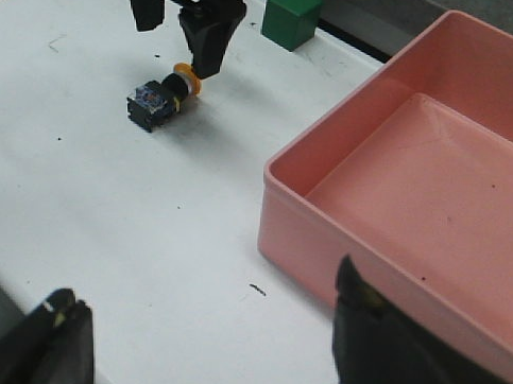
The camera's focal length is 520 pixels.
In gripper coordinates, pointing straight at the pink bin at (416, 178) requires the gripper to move down.
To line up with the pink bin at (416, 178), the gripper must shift right.
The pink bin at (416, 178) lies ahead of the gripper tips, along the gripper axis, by 377 mm.
